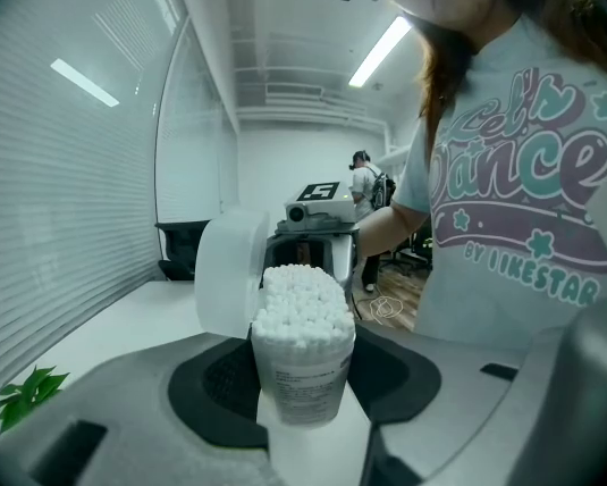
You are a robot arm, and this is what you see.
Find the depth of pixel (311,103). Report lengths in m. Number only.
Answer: 2.26
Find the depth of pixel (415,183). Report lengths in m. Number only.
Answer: 0.31
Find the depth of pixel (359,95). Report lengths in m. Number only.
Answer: 2.46
